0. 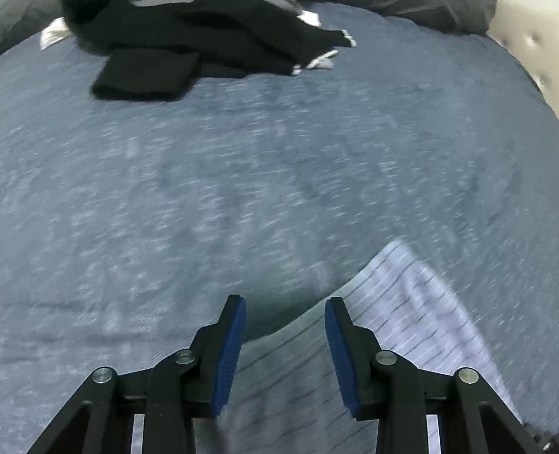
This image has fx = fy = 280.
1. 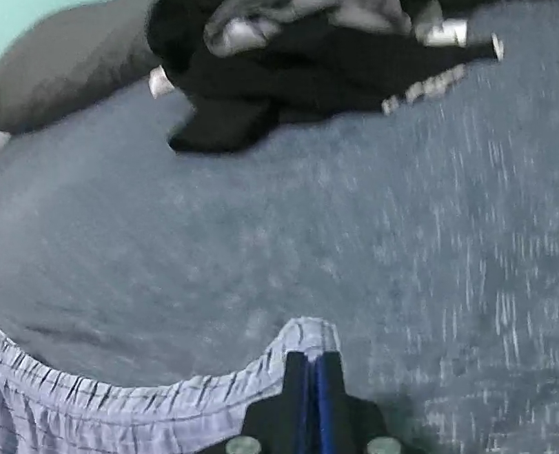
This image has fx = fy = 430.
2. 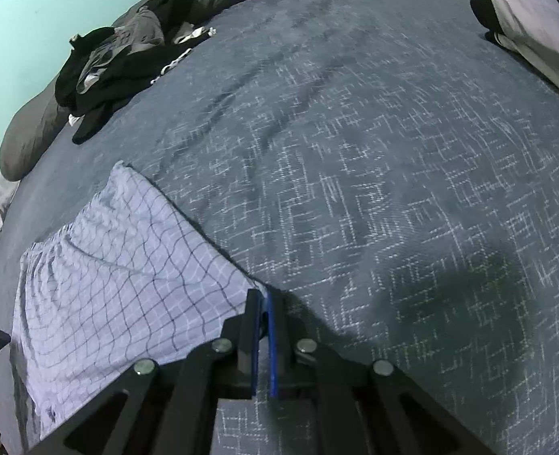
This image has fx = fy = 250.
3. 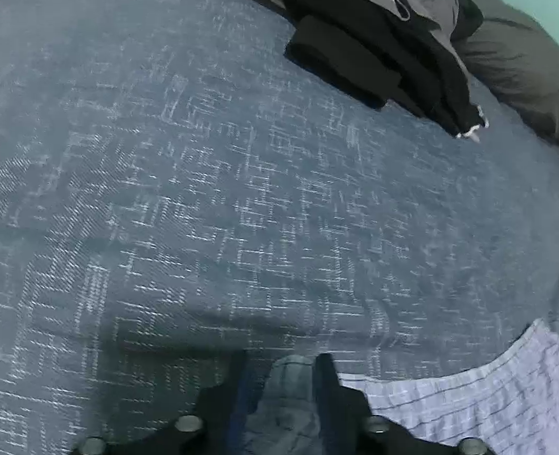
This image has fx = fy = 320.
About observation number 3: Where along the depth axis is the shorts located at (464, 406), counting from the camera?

Approx. 0.160 m

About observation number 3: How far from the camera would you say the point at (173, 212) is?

Approx. 0.155 m

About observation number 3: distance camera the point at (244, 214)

Approx. 0.172 m

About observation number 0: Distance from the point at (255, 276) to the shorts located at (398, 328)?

Approx. 0.102 m

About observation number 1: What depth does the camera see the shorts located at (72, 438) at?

Approx. 0.196 m

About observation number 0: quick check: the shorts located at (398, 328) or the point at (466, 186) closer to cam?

The shorts located at (398, 328)

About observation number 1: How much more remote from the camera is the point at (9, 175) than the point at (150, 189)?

Approx. 0.346 m

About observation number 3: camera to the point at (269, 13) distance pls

Approx. 0.333 m

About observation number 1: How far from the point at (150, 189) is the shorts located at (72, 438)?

Approx. 0.289 m

